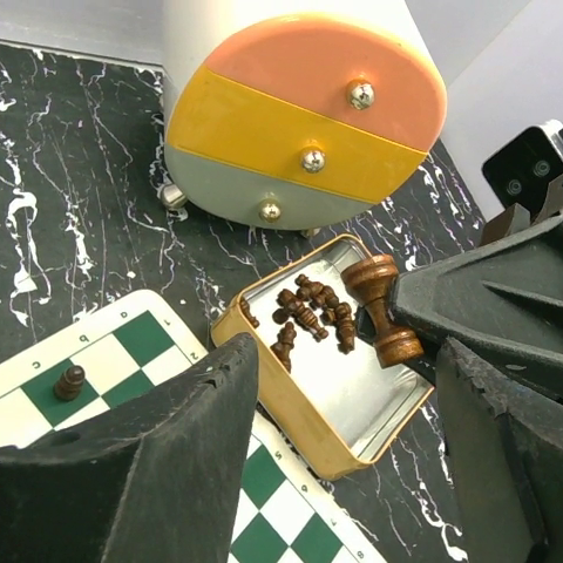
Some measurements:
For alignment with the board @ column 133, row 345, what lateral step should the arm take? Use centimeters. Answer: 17.4 centimeters left.
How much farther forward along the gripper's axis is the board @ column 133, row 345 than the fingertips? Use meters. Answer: 0.140 meters.
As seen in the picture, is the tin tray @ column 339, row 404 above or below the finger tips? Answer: Below.
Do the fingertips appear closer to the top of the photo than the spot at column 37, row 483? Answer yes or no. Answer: Yes.
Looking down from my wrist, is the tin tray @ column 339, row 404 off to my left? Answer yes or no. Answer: Yes.
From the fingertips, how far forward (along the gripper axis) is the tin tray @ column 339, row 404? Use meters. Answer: 0.145 meters.
